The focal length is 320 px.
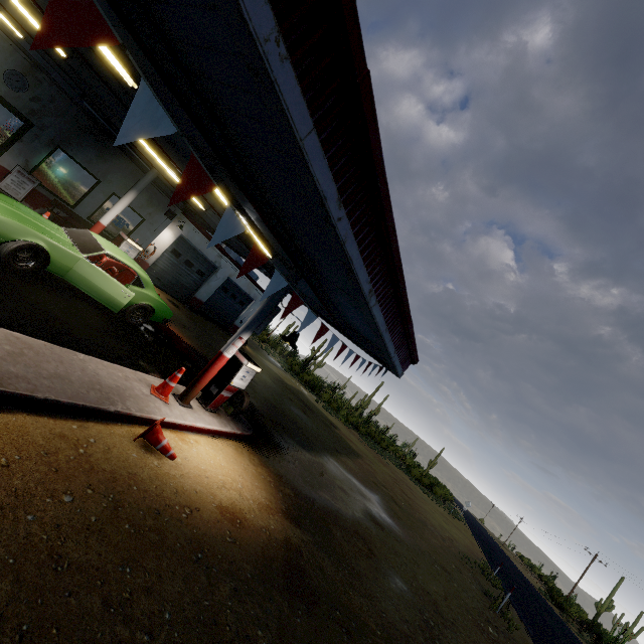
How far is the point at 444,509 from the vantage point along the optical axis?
3594cm

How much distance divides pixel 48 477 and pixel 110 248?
6929 millimetres

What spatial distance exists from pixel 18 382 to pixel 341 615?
18.1 ft

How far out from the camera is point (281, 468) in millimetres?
8656

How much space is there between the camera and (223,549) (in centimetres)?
427

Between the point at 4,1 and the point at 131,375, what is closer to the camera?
the point at 131,375

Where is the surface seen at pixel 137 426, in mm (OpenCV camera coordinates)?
(-3080, 1737, 5371)

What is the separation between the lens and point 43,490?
10.5ft

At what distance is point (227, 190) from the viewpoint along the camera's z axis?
685 cm

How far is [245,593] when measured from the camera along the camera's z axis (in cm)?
384

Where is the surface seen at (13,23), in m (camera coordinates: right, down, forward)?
(-7.94, -7.68, 8.29)

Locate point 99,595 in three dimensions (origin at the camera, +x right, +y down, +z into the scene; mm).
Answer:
(-1895, 2323, 2738)

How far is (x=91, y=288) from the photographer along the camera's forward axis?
26.0ft

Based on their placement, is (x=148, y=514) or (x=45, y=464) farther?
(x=148, y=514)

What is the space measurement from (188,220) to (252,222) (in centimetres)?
1176

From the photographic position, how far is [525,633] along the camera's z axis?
12.8m

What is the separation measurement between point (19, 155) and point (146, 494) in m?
13.4

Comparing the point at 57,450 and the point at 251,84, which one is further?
the point at 57,450

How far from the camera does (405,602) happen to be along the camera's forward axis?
6906 millimetres

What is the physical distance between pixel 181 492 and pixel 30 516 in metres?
2.01

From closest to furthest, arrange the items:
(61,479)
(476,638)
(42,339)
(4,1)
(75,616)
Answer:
(75,616) < (61,479) < (42,339) < (4,1) < (476,638)

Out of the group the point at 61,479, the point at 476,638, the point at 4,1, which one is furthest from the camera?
the point at 476,638

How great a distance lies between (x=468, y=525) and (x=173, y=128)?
5426cm
